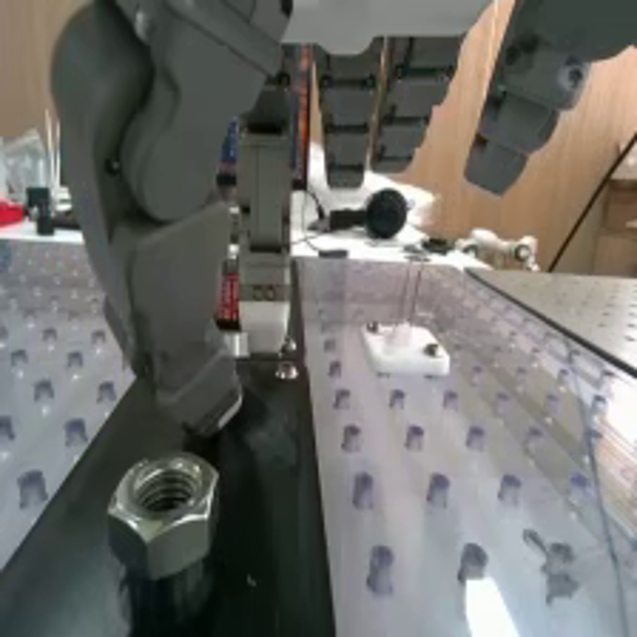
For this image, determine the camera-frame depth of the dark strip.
approx. 10.2 cm
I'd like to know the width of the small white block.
approx. 2.7 cm
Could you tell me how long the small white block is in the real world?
approx. 4.0 cm
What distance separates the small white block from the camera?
approx. 19.5 cm
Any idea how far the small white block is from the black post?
approx. 14.2 cm
